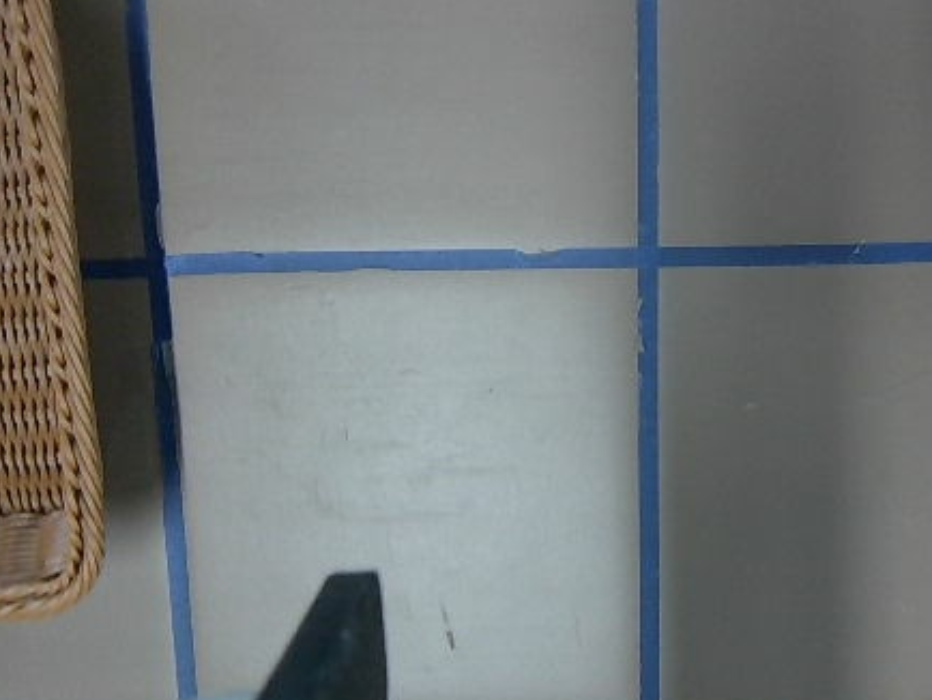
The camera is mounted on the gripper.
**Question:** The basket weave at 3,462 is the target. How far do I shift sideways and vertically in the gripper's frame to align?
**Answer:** left 308 millimeters, down 80 millimeters

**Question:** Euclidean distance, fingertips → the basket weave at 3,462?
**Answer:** ~438 millimeters

